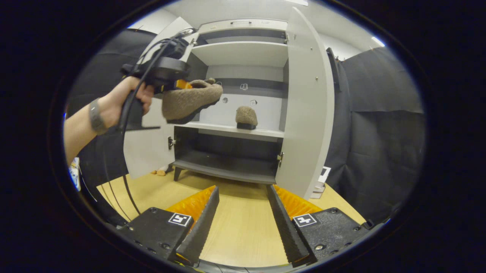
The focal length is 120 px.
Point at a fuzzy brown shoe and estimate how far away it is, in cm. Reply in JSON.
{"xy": [247, 122], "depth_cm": 39.8}
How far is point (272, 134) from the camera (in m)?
0.398
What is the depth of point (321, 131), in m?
0.167
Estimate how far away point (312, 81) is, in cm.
19.4
